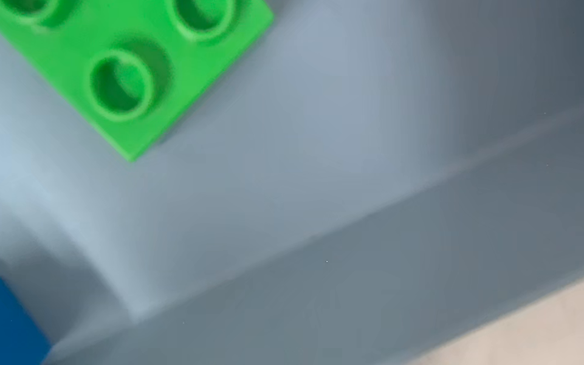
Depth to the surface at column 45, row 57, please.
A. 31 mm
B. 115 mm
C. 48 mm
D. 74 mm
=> D. 74 mm
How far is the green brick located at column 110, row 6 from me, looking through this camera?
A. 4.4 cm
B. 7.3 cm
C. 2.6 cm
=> B. 7.3 cm
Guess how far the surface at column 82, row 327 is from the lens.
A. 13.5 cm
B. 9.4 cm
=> B. 9.4 cm
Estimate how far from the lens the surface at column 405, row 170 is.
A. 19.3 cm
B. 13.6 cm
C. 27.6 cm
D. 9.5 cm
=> D. 9.5 cm
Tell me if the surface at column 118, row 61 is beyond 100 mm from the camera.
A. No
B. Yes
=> A. No
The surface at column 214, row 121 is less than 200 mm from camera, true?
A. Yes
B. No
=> A. Yes
